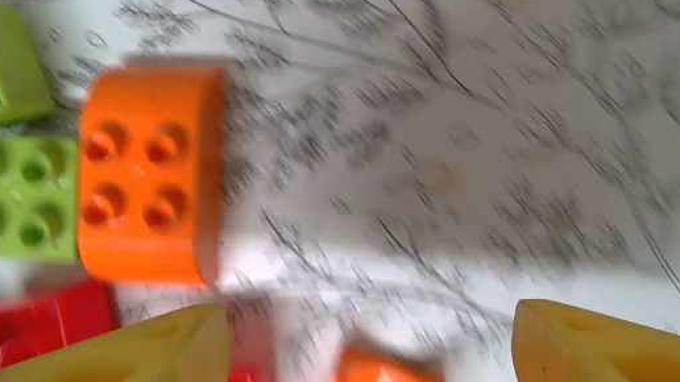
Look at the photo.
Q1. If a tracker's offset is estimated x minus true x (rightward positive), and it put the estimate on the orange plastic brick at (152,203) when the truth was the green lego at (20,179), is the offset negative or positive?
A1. Positive.

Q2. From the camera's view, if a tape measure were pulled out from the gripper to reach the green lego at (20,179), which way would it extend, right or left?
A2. Left.

